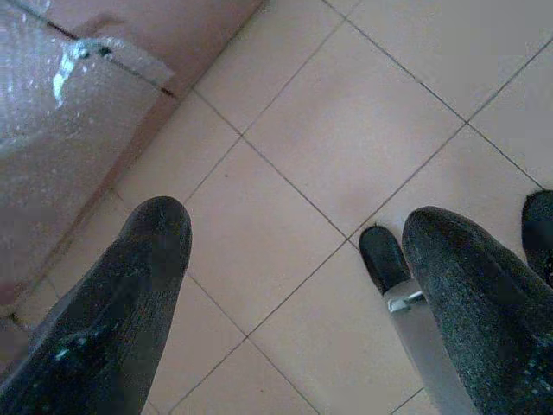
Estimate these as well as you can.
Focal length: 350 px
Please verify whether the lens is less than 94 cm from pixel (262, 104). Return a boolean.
true

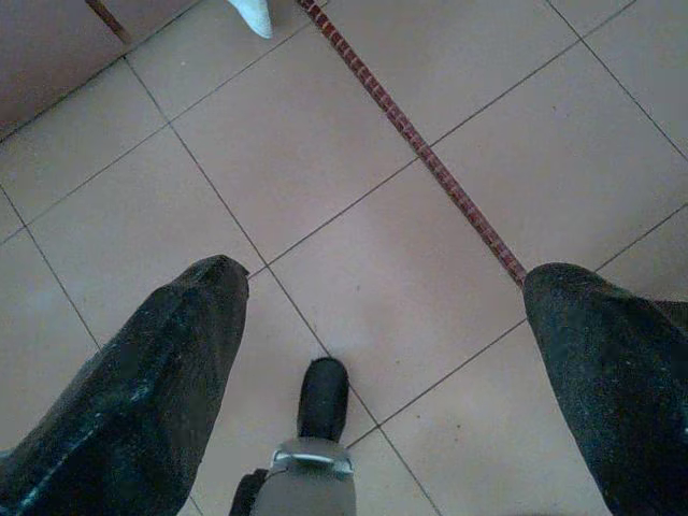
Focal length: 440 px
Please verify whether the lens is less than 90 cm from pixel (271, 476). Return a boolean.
true

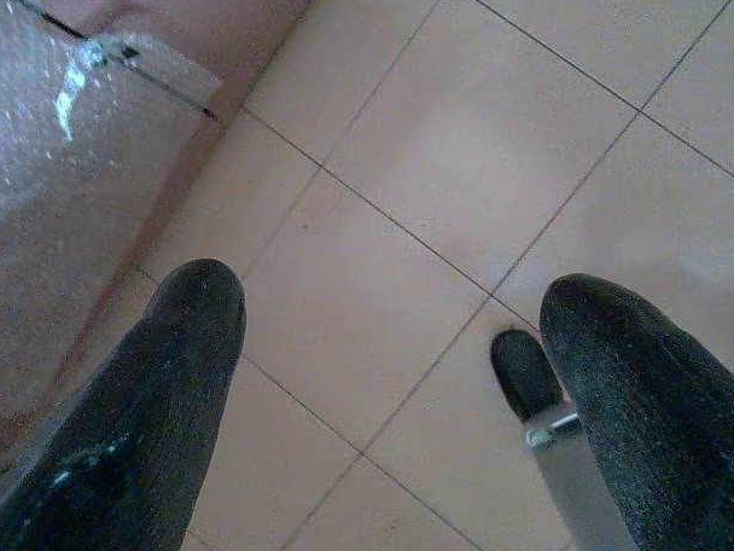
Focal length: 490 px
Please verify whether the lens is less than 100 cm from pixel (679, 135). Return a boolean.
true

